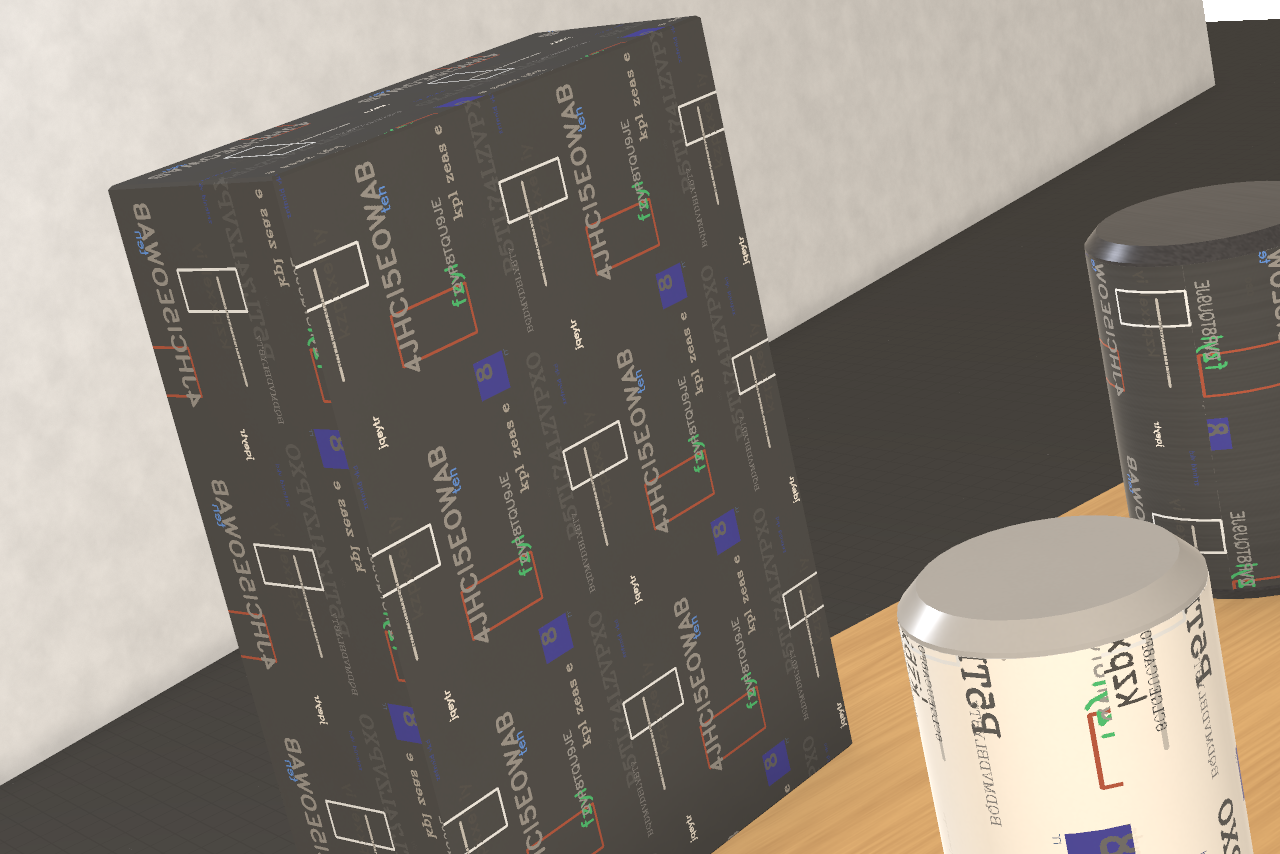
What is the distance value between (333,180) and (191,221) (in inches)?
1.40

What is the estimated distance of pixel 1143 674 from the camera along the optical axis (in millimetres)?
388

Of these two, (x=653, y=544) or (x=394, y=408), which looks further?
(x=653, y=544)

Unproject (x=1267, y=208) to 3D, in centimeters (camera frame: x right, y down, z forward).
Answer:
(18.2, -6.4, 69.8)

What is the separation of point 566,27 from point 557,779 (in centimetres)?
336.5

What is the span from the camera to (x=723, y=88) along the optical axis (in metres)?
4.183

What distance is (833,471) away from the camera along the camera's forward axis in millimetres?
3538

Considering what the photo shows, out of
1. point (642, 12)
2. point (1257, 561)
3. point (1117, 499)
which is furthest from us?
point (642, 12)

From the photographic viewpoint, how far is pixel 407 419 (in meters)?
0.543

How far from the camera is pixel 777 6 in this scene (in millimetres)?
4298

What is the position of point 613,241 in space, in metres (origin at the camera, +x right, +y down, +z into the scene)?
(-0.007, -0.046, 0.592)

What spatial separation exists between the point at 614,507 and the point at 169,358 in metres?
0.115

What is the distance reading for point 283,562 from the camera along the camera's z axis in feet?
1.834

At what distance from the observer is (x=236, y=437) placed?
553 millimetres

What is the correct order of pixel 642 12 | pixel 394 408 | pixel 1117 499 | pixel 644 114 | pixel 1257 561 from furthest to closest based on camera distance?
1. pixel 642 12
2. pixel 1117 499
3. pixel 1257 561
4. pixel 644 114
5. pixel 394 408

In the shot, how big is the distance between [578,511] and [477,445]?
39 millimetres

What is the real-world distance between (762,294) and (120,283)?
55.75 inches

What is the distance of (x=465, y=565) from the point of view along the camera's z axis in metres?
0.558

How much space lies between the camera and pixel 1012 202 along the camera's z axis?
16.138 feet

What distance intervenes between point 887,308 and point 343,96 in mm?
1249

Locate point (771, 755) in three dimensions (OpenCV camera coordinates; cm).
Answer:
(3.5, 8.8, 64.6)

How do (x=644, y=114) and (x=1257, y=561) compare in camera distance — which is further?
(x=1257, y=561)
